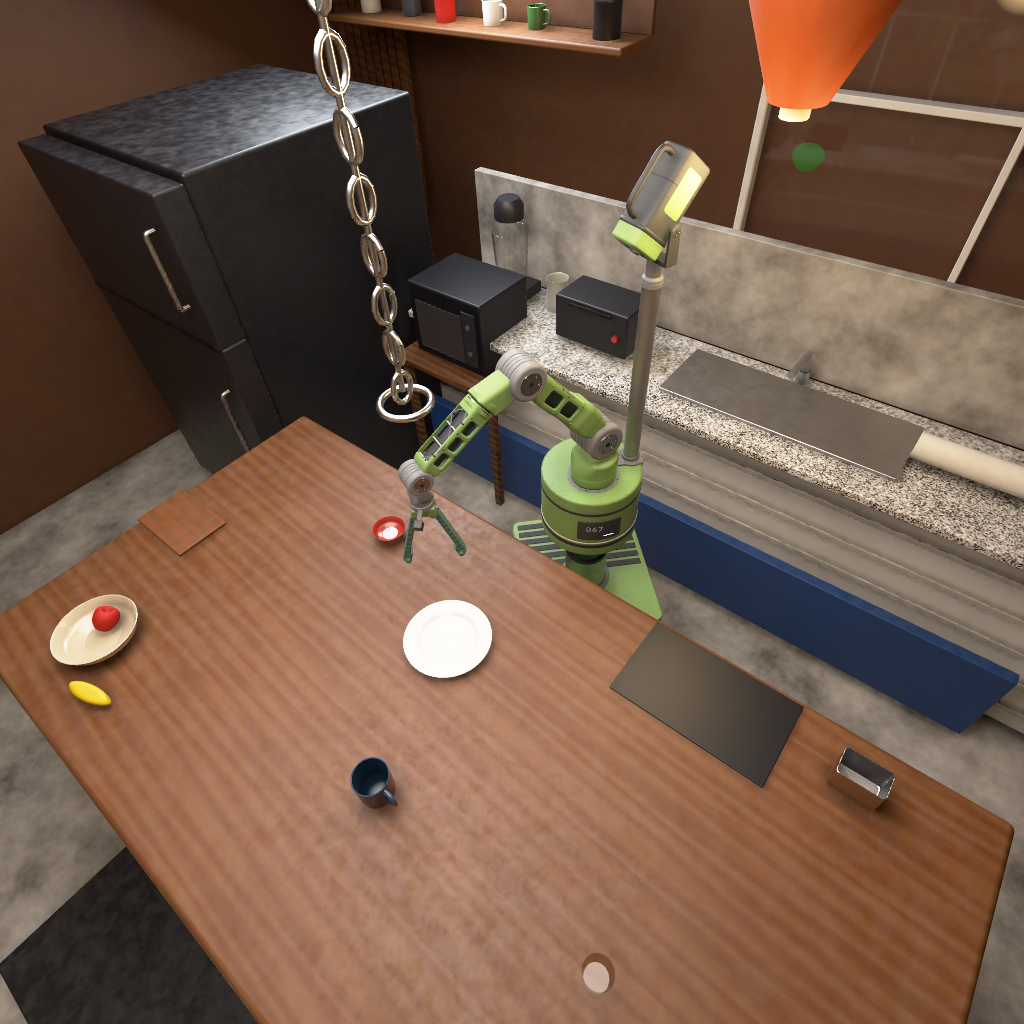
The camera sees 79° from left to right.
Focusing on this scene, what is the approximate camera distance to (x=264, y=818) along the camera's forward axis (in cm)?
163.7

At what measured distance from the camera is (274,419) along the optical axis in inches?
112.38

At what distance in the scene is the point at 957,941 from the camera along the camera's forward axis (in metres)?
1.390

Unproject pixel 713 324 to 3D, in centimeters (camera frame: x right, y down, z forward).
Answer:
(89.9, -83.6, 278.5)

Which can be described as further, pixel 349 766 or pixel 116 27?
pixel 116 27

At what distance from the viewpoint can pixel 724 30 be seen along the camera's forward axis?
2630mm

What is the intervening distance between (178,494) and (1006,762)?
3.433m

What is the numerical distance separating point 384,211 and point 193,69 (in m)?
1.569

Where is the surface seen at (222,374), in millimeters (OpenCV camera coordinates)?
(-1232, -585, 2658)

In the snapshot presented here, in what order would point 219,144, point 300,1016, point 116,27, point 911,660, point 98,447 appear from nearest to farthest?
point 300,1016, point 219,144, point 911,660, point 116,27, point 98,447

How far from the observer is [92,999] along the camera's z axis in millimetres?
2076

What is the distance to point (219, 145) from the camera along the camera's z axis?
2287mm

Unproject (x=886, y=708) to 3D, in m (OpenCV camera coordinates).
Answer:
(1.581, 0.830, 2.637)

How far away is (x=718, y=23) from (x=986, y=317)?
1.660 m

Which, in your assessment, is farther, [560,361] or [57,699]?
[560,361]

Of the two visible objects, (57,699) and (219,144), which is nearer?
(57,699)

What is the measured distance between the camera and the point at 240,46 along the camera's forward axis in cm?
344.3

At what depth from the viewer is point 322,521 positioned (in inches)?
92.32

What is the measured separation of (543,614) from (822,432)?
1310 millimetres

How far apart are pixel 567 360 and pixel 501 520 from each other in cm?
102.0

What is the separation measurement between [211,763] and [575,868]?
3.381ft

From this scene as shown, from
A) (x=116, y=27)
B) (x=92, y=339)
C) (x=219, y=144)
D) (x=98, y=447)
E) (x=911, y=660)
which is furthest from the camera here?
(x=98, y=447)

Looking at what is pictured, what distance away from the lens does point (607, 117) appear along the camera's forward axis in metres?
3.166
